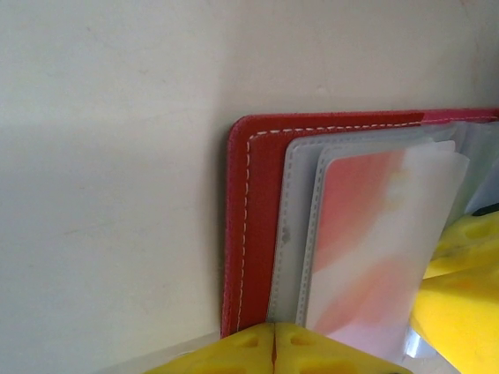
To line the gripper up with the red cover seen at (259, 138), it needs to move 0.3 cm left.
